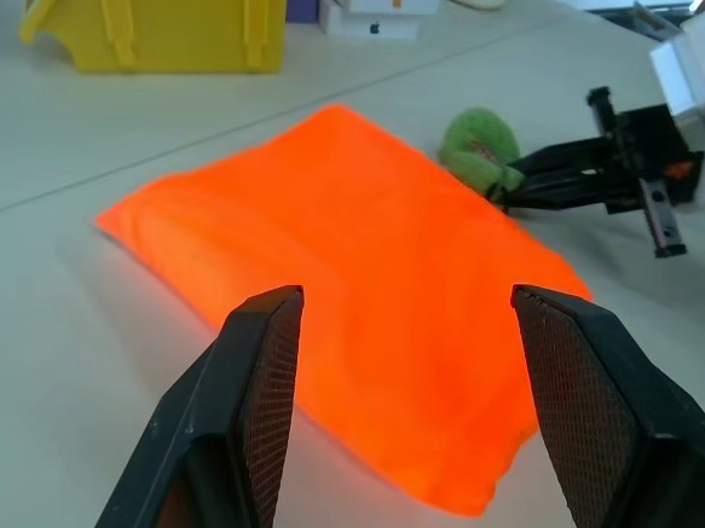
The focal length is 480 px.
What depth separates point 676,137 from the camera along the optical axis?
9.23 inches

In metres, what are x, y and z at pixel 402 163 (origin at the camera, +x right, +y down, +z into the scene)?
(0.028, -0.056, 0.268)

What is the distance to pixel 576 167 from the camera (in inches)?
10.57

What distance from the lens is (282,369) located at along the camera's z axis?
3.18 inches

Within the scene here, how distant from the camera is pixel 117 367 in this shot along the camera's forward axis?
17.5 centimetres

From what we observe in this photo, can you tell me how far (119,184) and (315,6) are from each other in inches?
12.18

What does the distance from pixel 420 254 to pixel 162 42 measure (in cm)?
25.1

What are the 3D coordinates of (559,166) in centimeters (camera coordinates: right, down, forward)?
(12.0, -5.7, 27.3)

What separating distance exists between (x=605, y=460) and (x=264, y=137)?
285mm

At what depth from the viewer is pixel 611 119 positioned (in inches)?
10.34

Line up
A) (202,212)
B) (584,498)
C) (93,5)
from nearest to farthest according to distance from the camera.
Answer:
(584,498)
(202,212)
(93,5)

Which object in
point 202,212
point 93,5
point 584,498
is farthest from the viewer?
point 93,5

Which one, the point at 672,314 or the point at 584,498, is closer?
the point at 584,498

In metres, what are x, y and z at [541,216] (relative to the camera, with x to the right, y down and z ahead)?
(0.117, -0.029, 0.292)

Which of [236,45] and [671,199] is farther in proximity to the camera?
[236,45]

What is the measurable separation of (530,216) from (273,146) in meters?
0.16

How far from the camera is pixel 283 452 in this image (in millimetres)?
79

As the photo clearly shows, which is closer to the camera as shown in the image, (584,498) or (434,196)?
(584,498)

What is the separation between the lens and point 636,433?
59 millimetres

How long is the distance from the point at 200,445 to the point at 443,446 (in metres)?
0.12

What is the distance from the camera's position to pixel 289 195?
0.24 meters

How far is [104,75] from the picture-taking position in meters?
0.34
